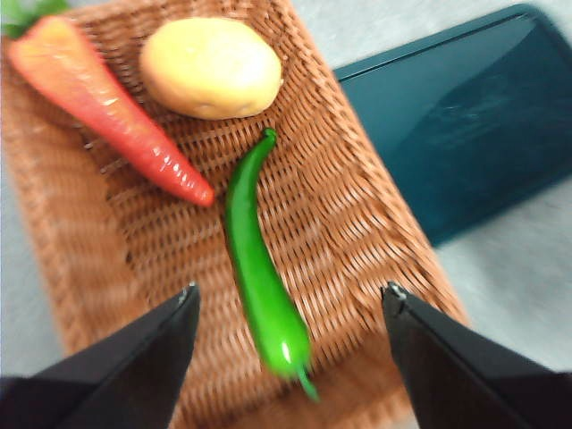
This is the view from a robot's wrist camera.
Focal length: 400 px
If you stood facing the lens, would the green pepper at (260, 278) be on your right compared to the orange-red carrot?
No

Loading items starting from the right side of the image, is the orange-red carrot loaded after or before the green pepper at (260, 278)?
After

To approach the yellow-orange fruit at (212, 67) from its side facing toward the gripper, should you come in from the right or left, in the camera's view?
Right

